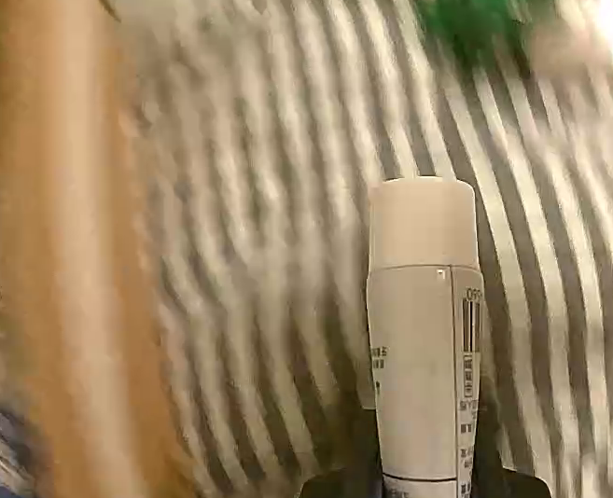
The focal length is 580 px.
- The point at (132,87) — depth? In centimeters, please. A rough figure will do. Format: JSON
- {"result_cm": 31}
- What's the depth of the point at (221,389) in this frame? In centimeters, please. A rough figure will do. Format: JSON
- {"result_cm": 27}
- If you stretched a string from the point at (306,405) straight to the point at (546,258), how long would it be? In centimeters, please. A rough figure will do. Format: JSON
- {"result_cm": 14}
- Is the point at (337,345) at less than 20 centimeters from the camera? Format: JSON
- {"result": false}
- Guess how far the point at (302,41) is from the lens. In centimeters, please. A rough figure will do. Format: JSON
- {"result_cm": 30}
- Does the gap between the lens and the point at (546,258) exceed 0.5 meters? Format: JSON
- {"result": false}
